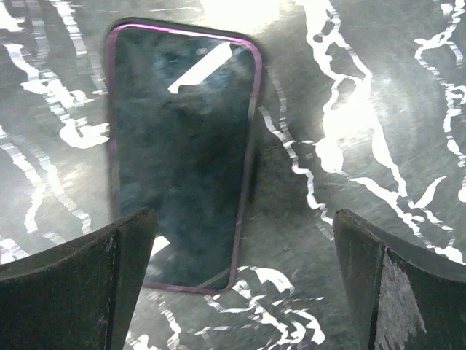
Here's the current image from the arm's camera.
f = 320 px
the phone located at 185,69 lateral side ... left
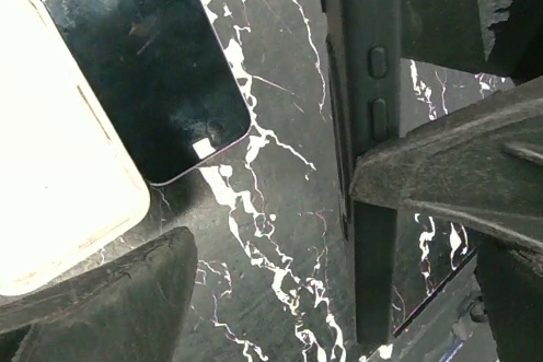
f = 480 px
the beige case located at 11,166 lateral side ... left
